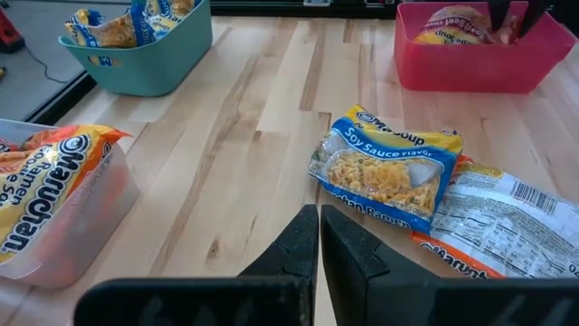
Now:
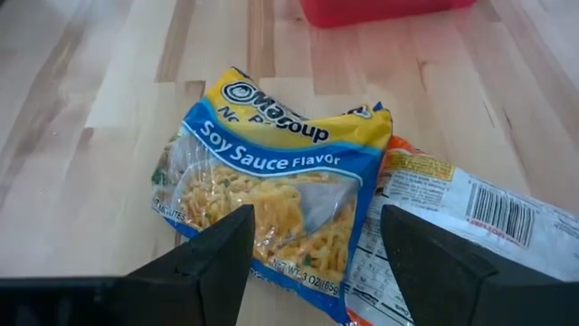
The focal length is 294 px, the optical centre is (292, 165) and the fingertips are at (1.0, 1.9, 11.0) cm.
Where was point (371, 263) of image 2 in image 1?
[446, 218]
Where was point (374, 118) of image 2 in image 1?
[452, 136]
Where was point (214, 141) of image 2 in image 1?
[352, 140]
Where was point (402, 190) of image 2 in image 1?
[467, 182]
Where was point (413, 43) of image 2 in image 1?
[478, 106]
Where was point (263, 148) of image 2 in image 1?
[383, 146]
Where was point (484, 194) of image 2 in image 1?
[523, 186]
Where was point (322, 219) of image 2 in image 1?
[421, 181]
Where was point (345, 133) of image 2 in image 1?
[434, 142]
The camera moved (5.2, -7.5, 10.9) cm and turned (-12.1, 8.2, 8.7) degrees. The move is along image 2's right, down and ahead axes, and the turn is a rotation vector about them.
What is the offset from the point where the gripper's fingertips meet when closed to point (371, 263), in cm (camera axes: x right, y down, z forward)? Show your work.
Match in image 1: (446, 218)
Lens distortion: small
With the camera's turn undone = (446, 218) rotated by (12.1, -8.2, -8.7) degrees = (396, 135)
Disparity in y = 135 - 263 = -128 px
Pixels from centre = 135 - 165 = -30 px
Depth = (focal length · move down - pixels from centre · move ahead) / disparity = (294 · (-7.5) - (-30) · 10.9) / (-128) = (-2205 - (-327)) / (-128) = -1878 / (-128) = 14.7 cm
Right of the camera = (x - centre x) · depth / focal length = (371 - 292) · 14.7 / 294 = 3.9 cm
Down from the camera = (y - centre y) · depth / focal length = (263 - 165) · 14.7 / 294 = 4.9 cm
Offset = (right, down, depth) - fingertips = (3.9, 4.9, 14.7) - (1.0, 1.9, 11.0) = (2.9, 3.0, 3.7) cm
Is that point where the fingertips would close? no
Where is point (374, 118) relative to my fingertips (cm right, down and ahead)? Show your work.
Match in image 1: (452, 136)
Lens distortion: small
With the camera's turn undone = (452, 136) rotated by (12.1, -8.2, -8.7) degrees = (397, 54)
Disparity in y = 54 - 118 = -64 px
Pixels from centre = 54 - 165 = -111 px
Depth = (focal length · move down - pixels from centre · move ahead) / disparity = (294 · (-7.5) - (-111) · 10.9) / (-64) = (-2205 - (-1209.9)) / (-64) = -995.1 / (-64) = 15.5 cm
Right of the camera = (x - centre x) · depth / focal length = (374 - 292) · 15.5 / 294 = 4.3 cm
Down from the camera = (y - centre y) · depth / focal length = (118 - 165) · 15.5 / 294 = -2.5 cm
Offset = (right, down, depth) - fingertips = (4.3, -2.5, 15.5) - (1.0, 1.9, 11.0) = (3.3, -4.4, 4.5) cm
Is that point where the fingertips would close? no
